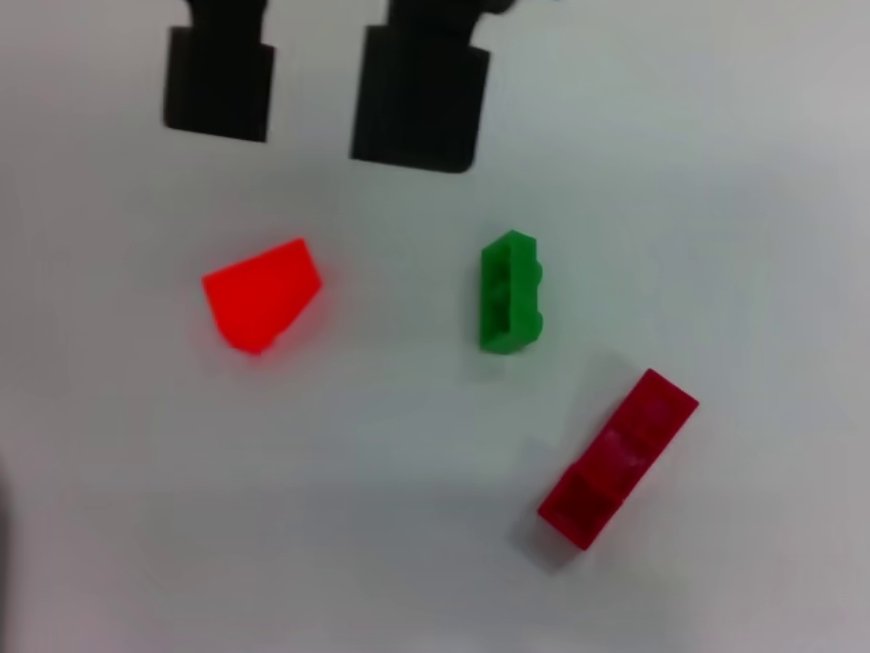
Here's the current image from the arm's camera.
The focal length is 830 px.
- To get the green block at (511, 323) to the red block at (600, 482), which way does it have to go in the frame: down or up?
= down
- For grasp planning: is the width of the green block at (511, 323) less than 30 mm?
= yes
